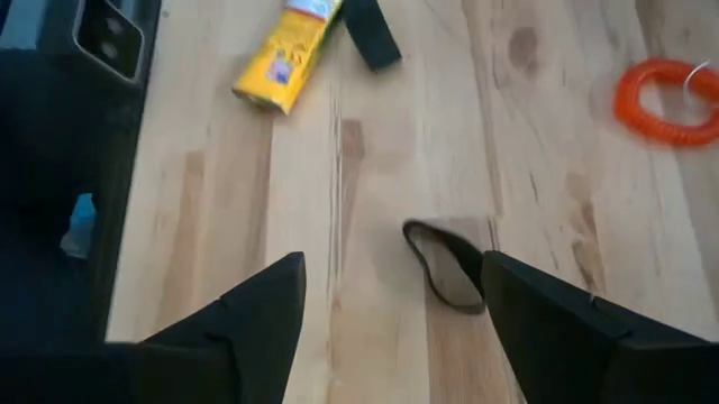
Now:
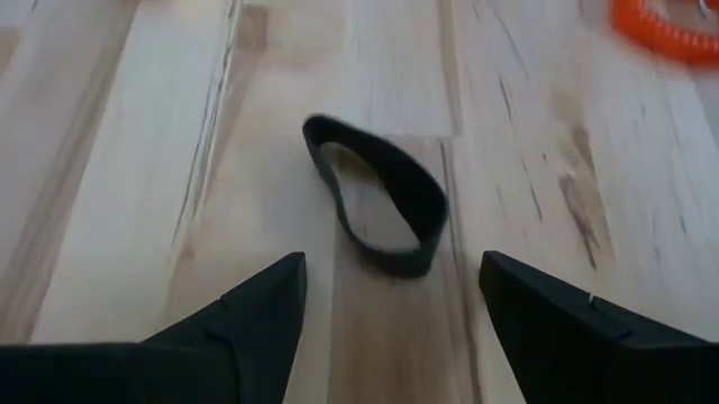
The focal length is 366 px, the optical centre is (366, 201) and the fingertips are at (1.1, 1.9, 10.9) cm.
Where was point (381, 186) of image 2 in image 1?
[451, 256]
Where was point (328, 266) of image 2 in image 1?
[422, 313]
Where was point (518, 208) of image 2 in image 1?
[542, 265]
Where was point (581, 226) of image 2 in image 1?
[586, 276]
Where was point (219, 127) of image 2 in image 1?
[342, 219]
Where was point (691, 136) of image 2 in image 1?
[670, 207]
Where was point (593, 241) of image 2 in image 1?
[594, 287]
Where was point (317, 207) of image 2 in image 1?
[412, 273]
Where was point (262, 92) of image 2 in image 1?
[366, 191]
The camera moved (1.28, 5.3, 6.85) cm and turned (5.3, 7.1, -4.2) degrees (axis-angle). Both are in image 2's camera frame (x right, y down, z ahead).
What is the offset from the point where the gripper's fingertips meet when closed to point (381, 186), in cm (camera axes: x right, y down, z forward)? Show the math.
Same point in image 1: (451, 256)
Lens distortion: small
With the camera's turn undone = (451, 256) rotated by (-5.3, -7.1, 4.2) degrees = (400, 294)
Shift in y = 294 - 186 = 108 px
Pixels from centre = 294 - 201 = 93 px
Depth = (focal length * move down - pixels from centre * move ahead) / shift = (366 * 5.3 - 93 * 6.85) / 108 = (1939.8 - 637.05) / 108 = 1302.75 / 108 = 12.1 cm
Right of the camera = (x - centre x) * depth / focal length = (381 - 366) * 12.1 / 366 = 0.5 cm
Down from the camera = (y - centre y) * depth / focal length = (186 - 201) * 12.1 / 366 = -0.5 cm
Offset = (right, down, depth) - fingertips = (0.5, -0.5, 12.1) - (1.1, 1.9, 10.9) = (-0.6, -2.4, 1.2) cm
Would the fingertips close on that exact spot? no
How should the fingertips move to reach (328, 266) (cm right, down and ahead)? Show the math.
Same point in image 1: (422, 313)
Lens distortion: small
With the camera's turn undone = (422, 313) rotated by (-5.3, -7.1, 4.2) degrees = (368, 352)
Shift in y = 352 - 266 = 86 px
Pixels from centre = 352 - 201 = 151 px
Depth = (focal length * move down - pixels from centre * move ahead) / shift = (366 * 5.3 - 151 * 6.85) / 86 = (1939.8 - 1034.35) / 86 = 905.45 / 86 = 10.5 cm
Right of the camera = (x - centre x) * depth / focal length = (328 - 366) * 10.5 / 366 = -1.1 cm
Down from the camera = (y - centre y) * depth / focal length = (266 - 201) * 10.5 / 366 = 1.9 cm
Offset = (right, down, depth) - fingertips = (-1.1, 1.9, 10.5) - (1.1, 1.9, 10.9) = (-2.2, 0.0, -0.4) cm
Would the fingertips close on that exact spot? maybe
